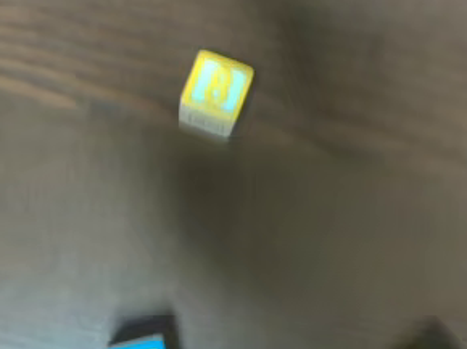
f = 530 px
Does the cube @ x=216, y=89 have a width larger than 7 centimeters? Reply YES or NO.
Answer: NO
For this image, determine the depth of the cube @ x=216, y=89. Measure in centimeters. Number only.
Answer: 26.2
